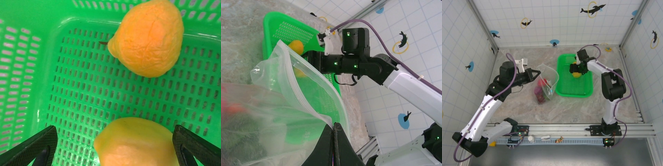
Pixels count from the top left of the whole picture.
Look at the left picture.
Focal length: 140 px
From the wrist camera view, how far is the yellow fruit near (136, 143) from the fingertips in centimetres?
Answer:
roughly 1.7 cm
Still short of the green basket near (41, 69) after the jaws advance 9.5 cm straight ahead? (yes/no)
Answer:
No.
in gripper-cam coordinates, is the orange fruit near (149, 36) an up move or a down move?
Answer:
Up.
quick check: the green basket near (41, 69) left or right of the tool tip
Answer:
That's left.
Along the approach direction, how far is the orange fruit near (149, 36) past the fingertips in centimetres?
Answer:
1.7 cm or so.
Tell me whether the orange fruit near (149, 36) is left or right of the end effector.
Answer:
Easy: right.
